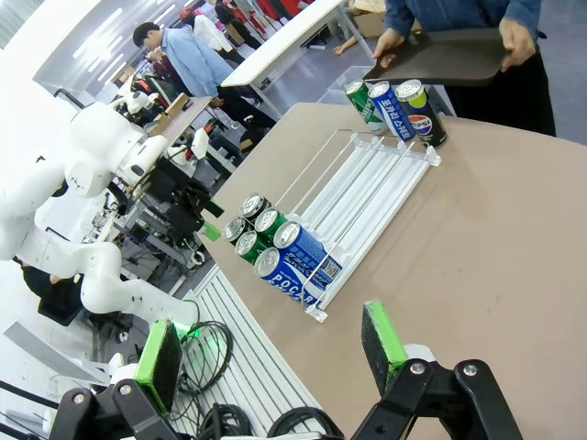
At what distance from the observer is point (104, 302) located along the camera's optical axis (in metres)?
0.83

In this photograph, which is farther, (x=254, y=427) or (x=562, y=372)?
(x=254, y=427)

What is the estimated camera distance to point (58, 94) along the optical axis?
3478 mm

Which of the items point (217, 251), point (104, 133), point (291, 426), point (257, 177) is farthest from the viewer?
point (257, 177)

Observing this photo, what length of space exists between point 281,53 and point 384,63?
1.20m

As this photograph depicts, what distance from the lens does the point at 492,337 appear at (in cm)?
36.7

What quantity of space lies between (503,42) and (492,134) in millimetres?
264

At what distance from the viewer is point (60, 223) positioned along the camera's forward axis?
218.8 centimetres

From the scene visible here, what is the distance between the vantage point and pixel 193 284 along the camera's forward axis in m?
2.72

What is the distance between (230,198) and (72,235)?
1.85 meters

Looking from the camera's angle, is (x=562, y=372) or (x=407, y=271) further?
(x=407, y=271)

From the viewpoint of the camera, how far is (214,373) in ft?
2.83

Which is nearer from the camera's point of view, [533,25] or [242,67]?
[533,25]

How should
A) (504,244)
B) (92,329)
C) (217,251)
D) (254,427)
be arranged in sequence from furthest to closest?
(92,329) > (217,251) > (254,427) > (504,244)

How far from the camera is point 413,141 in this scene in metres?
0.67

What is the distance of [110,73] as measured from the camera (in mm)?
4390

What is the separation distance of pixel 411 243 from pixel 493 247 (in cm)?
14.4

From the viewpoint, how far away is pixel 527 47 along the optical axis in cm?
49.7

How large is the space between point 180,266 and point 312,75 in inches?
97.21

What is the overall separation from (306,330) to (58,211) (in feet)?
8.34

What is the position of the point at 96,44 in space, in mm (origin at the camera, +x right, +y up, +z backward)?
(-2967, 2757, -3863)

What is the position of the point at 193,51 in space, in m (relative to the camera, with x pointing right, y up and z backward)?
(-0.696, 1.212, -2.015)

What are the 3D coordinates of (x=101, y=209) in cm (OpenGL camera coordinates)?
(-170.6, 16.1, -262.3)
